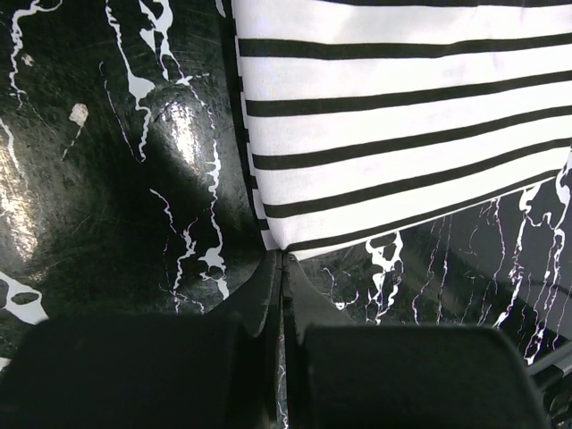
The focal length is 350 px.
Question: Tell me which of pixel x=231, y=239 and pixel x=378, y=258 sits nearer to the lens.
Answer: pixel x=231, y=239

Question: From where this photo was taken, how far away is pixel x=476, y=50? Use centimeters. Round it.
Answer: 16

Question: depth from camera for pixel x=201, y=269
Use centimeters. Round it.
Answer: 15

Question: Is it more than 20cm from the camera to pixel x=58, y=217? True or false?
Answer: false

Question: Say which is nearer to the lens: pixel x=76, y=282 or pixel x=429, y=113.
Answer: pixel x=76, y=282

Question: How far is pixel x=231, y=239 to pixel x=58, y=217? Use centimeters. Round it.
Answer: 6

